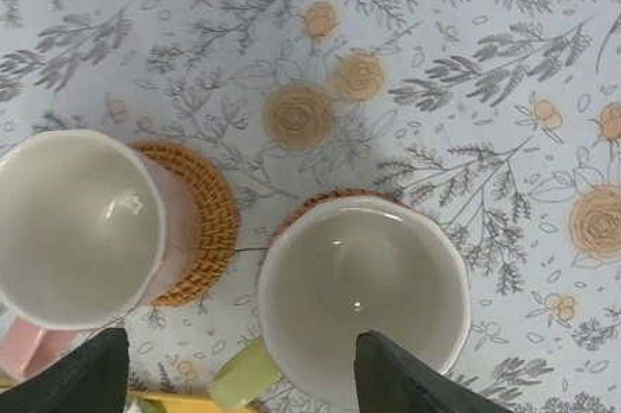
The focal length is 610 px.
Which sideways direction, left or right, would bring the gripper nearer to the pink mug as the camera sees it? left
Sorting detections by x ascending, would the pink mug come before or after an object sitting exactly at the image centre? before
